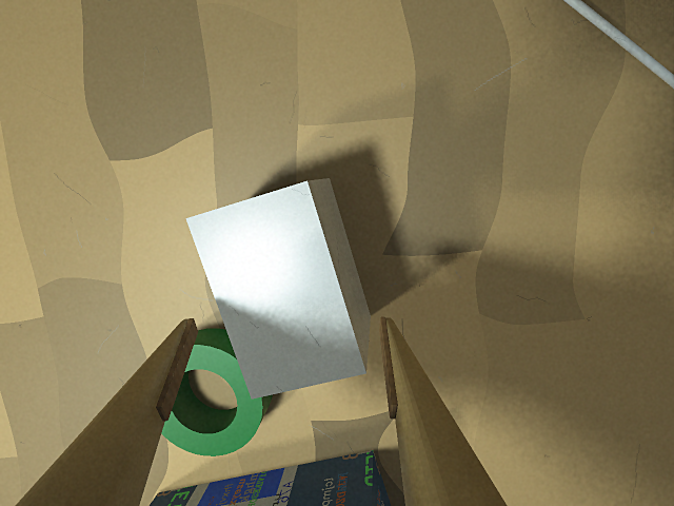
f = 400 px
Do you think the block @ (286, 287) or the spot at (659, 43) is closer to the camera?
block @ (286, 287)

Can you tell how far the spot at (94, 174) is from the camera? (in centimeters) No need to be exact. Number only.
18

Which is nearest the camera out of the spot at (53, 327) and the spot at (246, 109)?
spot at (246, 109)

